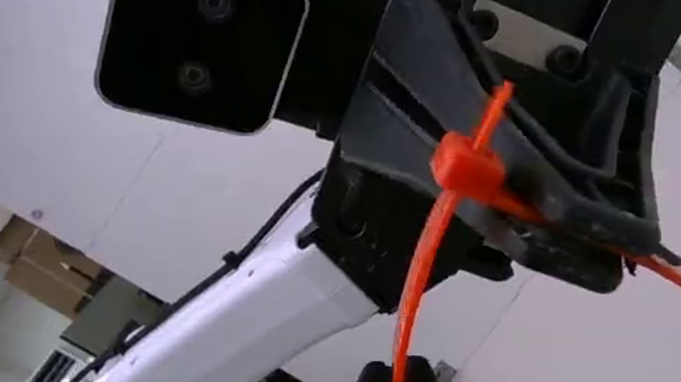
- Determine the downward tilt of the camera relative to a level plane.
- About 9°.
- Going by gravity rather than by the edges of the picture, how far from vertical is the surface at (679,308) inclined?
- About 90°.
